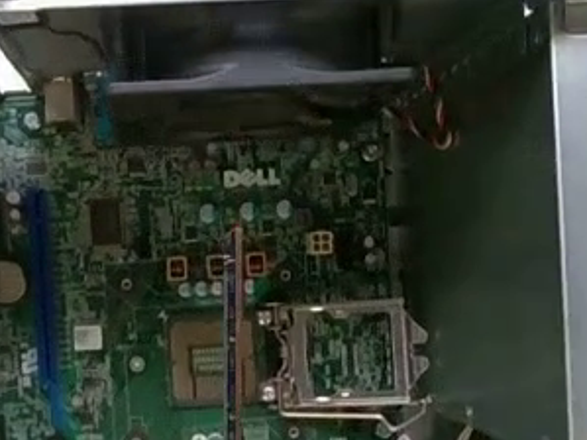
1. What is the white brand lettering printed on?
The green circuit board
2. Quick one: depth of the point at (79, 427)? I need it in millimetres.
It's 348 millimeters away.
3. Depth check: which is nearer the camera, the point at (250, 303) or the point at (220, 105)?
The point at (220, 105), I think.
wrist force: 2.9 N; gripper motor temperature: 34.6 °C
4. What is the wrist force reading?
2.9 N
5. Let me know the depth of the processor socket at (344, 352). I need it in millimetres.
Depth: 371 millimeters.
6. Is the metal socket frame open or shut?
Open
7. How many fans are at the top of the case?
One
